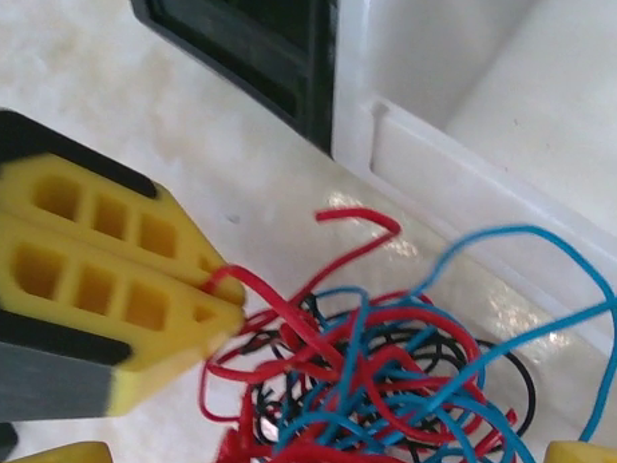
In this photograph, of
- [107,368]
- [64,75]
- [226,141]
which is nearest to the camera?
[107,368]

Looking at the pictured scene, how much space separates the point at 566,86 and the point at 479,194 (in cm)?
6.1

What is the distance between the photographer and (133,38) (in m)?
0.273

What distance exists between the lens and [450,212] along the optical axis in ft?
0.452

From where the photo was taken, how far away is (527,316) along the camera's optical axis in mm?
155

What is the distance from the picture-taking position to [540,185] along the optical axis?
0.527 feet

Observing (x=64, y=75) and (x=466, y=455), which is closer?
(x=466, y=455)

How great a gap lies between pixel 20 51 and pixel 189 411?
244mm

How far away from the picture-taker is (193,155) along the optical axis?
0.771 feet

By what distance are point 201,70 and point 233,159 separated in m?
0.051

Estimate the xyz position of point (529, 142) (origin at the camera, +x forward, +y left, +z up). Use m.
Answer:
(0.164, -0.069, 0.028)

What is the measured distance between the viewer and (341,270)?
18.8cm

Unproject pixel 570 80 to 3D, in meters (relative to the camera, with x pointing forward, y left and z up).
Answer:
(0.162, -0.081, 0.046)

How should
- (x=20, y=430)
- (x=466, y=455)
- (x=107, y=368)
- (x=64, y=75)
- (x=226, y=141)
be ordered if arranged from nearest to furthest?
1. (x=107, y=368)
2. (x=466, y=455)
3. (x=226, y=141)
4. (x=20, y=430)
5. (x=64, y=75)

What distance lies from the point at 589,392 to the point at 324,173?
4.53 inches

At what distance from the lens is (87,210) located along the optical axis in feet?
0.389

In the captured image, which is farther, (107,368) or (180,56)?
(180,56)

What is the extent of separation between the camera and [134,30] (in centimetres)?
27.3

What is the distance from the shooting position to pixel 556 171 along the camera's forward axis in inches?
6.25

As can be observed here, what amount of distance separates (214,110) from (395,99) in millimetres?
108

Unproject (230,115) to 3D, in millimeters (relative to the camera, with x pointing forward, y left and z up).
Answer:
(230, 33, 49)

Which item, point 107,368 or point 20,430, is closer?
point 107,368

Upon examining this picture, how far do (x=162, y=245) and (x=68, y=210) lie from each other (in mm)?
23
